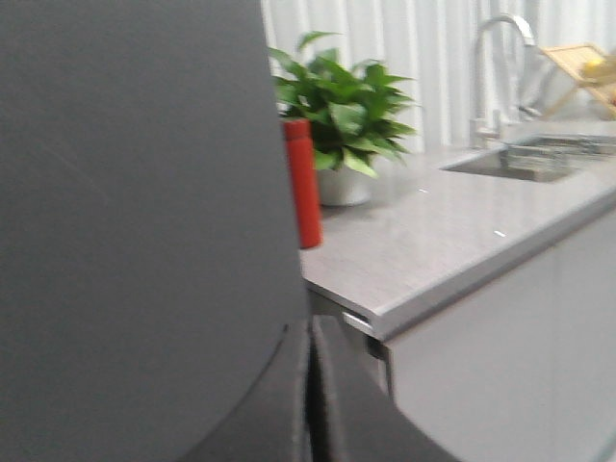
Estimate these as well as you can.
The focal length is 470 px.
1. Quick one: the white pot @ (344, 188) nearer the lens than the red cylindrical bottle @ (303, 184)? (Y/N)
N
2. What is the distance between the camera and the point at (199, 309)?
roughly 47.1 centimetres
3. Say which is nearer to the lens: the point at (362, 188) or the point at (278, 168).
the point at (278, 168)
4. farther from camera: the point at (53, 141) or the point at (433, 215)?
the point at (433, 215)
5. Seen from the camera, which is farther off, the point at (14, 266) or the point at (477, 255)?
the point at (477, 255)
